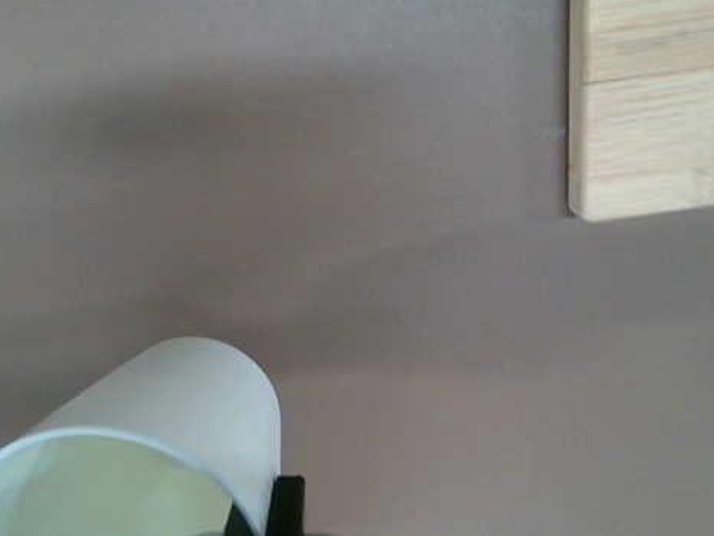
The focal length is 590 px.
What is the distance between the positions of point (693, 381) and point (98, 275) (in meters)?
0.289

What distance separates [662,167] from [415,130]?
0.099 meters

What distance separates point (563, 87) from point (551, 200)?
0.152ft

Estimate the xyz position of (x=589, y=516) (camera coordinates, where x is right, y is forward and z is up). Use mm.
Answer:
(127, 326, -136)

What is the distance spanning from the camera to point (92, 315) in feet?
0.868

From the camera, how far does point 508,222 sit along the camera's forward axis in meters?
0.264

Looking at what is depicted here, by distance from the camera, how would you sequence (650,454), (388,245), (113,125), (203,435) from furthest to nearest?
(650,454)
(388,245)
(113,125)
(203,435)

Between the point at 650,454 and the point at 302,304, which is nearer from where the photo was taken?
the point at 302,304

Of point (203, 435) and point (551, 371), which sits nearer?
point (203, 435)

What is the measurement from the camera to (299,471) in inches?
11.91

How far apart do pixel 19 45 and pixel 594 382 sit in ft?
0.970

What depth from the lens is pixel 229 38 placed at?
0.754 feet

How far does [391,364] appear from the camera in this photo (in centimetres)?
28.4

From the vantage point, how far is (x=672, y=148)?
24.3cm

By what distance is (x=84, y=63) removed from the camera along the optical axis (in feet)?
0.748

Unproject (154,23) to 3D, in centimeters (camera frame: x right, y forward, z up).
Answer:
(-7.8, 22.6, 9.4)

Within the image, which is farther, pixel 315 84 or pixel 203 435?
pixel 315 84

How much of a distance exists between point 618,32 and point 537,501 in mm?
231

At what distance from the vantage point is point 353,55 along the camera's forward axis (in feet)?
0.772

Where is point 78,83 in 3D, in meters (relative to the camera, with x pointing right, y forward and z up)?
(-0.112, 0.230, 0.074)

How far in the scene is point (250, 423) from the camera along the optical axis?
0.154m

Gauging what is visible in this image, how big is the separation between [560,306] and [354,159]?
11.8 centimetres

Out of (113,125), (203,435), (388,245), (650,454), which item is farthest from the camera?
(650,454)
